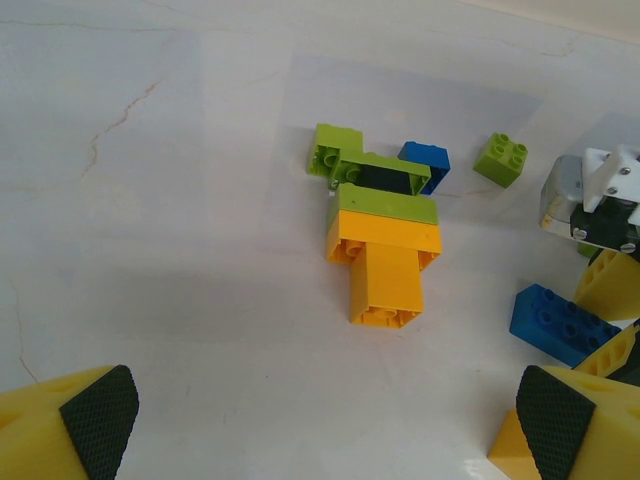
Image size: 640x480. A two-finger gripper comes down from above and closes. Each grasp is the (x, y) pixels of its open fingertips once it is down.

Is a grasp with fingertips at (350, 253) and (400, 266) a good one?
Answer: No

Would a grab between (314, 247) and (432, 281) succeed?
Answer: Yes

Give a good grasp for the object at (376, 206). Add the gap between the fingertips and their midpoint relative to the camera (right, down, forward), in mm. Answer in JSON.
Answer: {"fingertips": [[306, 243], [441, 275]], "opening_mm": 88, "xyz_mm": [34, 13, 244]}

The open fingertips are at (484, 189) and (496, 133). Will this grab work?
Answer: Yes

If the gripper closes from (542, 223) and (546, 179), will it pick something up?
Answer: No

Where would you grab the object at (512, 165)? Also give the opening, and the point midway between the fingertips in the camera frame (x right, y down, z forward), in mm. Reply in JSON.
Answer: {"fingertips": [[467, 146], [526, 179]], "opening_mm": 54, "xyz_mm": [144, -62, 320]}

